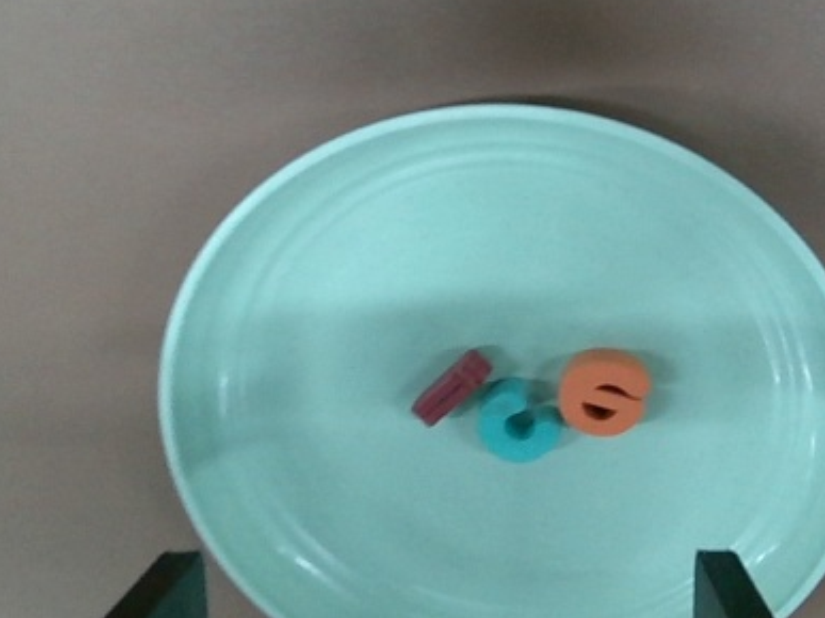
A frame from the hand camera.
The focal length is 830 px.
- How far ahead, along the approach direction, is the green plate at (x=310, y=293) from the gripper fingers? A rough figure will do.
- approx. 7 cm
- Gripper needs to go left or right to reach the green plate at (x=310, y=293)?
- left
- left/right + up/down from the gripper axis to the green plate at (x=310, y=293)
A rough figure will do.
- left by 4 cm; up by 5 cm
